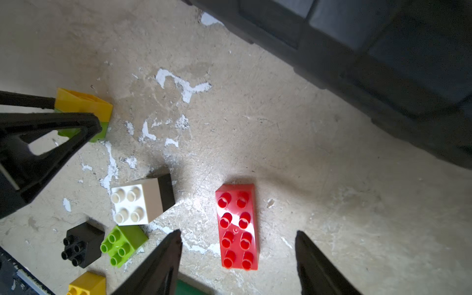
From the fingertips, the distance to the long red brick at (x=236, y=226) comes to 1.9 in.
